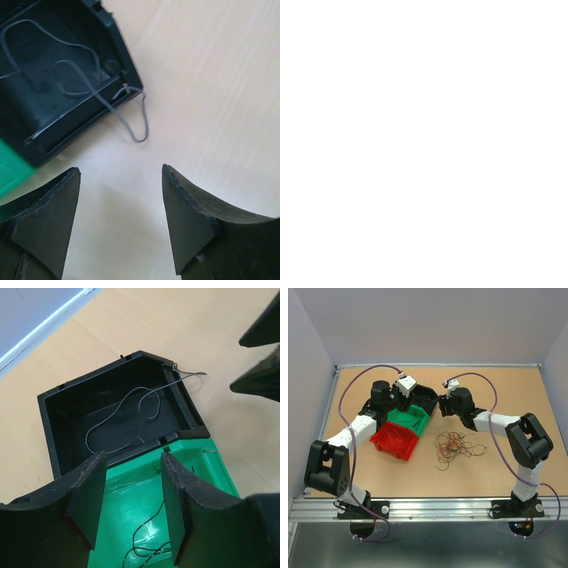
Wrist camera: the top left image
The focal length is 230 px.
Q: Measure the straight-line distance from the point at 171,118 to the point at 119,105. (Unit: m) Answer in JSON.
A: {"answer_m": 0.059}
Q: does the point at 119,105 exceed 0.4 m in distance from the camera
Answer in JSON.
A: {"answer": false}
Q: From the camera, how far is the point at 276,183? (Unit: m) Answer in JSON.
A: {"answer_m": 0.226}
Q: Let me know the depth of the point at 204,55. (Unit: m) Answer in JSON.
A: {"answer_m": 0.255}
Q: How far does the camera sit from the point at 162,81? (Unit: m) Answer in JSON.
A: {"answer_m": 0.246}
Q: is the camera less than 0.6 m away from the point at 219,54
Answer in JSON.
A: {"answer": true}
Q: The point at 171,118: less than 0.1 m from camera? Answer in JSON.
A: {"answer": false}
Q: In the actual world, the point at 276,183 is how far from the point at 77,183? (Unit: m) Answer in JSON.
A: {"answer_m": 0.191}
